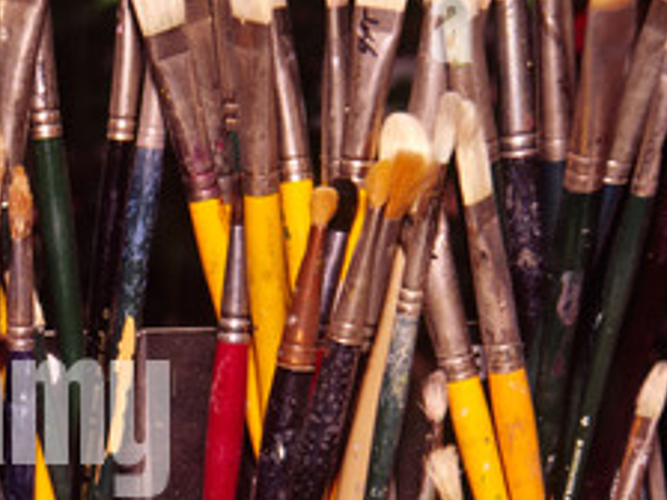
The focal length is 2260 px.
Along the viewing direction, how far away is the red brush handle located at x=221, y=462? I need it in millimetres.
1016 millimetres
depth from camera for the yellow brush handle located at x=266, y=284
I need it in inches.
39.9 inches
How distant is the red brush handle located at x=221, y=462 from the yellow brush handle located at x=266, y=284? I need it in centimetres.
8.3 centimetres
